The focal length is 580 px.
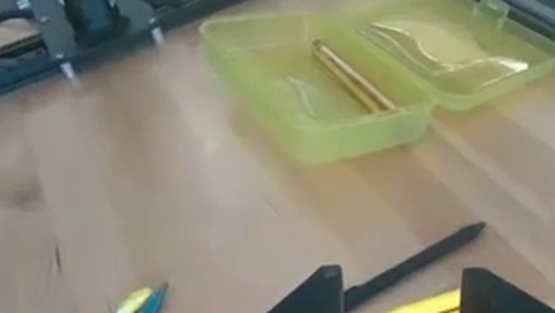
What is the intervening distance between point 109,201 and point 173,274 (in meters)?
0.11

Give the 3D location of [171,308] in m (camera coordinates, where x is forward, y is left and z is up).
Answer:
(0.413, 0.074, -0.108)

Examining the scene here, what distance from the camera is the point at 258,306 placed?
1.308 feet

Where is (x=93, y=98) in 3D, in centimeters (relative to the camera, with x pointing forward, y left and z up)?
(64.5, 19.1, 5.9)

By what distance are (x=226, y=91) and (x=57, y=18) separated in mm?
226

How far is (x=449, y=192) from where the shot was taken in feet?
1.44

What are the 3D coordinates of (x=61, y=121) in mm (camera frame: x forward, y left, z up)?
(623, 217, 34)

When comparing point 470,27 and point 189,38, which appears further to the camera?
point 189,38

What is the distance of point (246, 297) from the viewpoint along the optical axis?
406 millimetres

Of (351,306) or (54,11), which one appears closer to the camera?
(351,306)

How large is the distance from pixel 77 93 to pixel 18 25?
20.7 cm

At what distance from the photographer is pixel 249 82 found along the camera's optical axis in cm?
49.0

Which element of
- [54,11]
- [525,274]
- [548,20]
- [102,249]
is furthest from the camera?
[54,11]

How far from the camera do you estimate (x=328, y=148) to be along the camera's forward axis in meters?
0.44

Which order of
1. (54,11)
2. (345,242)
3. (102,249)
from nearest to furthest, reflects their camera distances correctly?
(345,242), (102,249), (54,11)

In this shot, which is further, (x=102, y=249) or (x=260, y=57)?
(x=260, y=57)

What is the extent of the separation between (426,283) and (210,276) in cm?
15.6

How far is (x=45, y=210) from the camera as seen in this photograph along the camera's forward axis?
0.52 meters

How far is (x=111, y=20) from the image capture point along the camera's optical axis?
703 millimetres

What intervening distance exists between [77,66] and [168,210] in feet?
0.92

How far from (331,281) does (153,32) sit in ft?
2.12

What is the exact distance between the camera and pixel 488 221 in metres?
0.41

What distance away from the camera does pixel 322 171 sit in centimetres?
48.8
